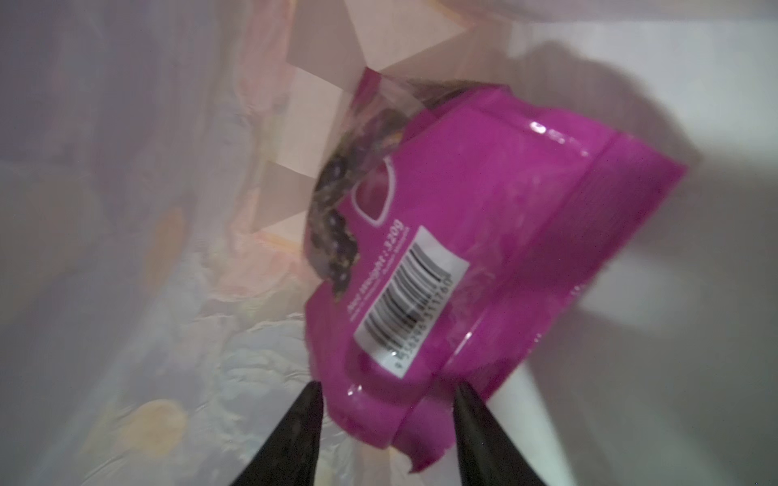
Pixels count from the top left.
Relative to where the gripper currently aims, the purple packet located at (430, 235) lies 0.6 in to the right and 1.9 in up.
Ignoring sideways offset, the purple packet located at (430, 235) is ahead of the fingertips along the gripper's pointing direction by 0.8 in.
